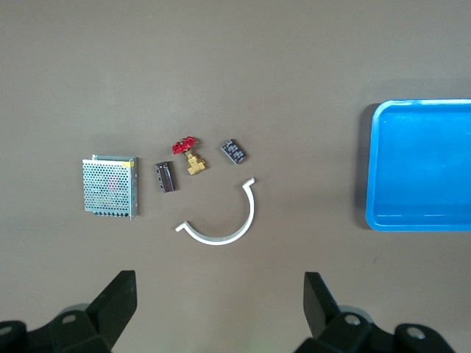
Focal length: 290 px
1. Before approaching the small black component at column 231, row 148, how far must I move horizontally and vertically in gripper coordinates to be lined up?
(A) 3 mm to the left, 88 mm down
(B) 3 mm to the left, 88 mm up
B
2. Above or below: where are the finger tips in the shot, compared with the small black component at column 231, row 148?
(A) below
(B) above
A
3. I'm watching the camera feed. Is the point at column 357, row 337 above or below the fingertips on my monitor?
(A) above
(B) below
B
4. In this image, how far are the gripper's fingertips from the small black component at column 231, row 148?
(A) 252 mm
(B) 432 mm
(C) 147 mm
B
